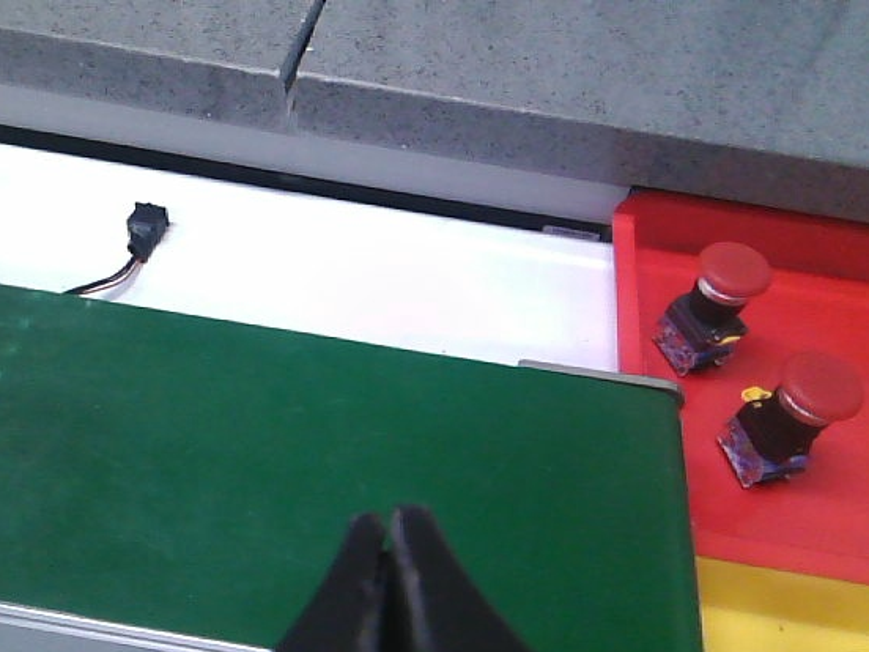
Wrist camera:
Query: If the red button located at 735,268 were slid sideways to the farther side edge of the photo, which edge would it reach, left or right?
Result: left
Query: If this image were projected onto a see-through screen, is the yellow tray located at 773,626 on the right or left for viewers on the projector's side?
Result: right
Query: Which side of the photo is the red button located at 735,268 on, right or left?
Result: right
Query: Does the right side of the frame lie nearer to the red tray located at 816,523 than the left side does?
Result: yes
